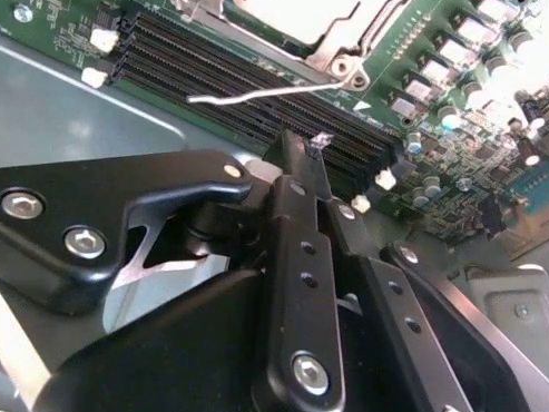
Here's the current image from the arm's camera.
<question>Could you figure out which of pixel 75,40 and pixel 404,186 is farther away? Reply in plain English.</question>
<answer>As for pixel 75,40 and pixel 404,186, the farther away is pixel 404,186.</answer>
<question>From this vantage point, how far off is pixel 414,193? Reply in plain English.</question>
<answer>In this image, the depth of pixel 414,193 is roughly 23.9 cm.</answer>
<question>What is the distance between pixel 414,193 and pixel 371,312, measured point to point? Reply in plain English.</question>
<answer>Measured in 3D, the distance from pixel 414,193 to pixel 371,312 is 16.4 cm.</answer>
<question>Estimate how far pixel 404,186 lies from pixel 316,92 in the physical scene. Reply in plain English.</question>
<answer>The direct distance between pixel 316,92 and pixel 404,186 works out to 7.5 cm.</answer>
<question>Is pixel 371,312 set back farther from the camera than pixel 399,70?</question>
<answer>Nope</answer>
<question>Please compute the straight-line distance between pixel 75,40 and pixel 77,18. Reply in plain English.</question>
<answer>The distance of pixel 75,40 from pixel 77,18 is about 1.1 cm.</answer>
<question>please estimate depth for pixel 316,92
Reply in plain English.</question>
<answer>The z-distance from the camera to pixel 316,92 is 20.3 cm.</answer>
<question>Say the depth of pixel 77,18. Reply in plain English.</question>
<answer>The distance from the camera to pixel 77,18 comes out to 18.8 cm.</answer>
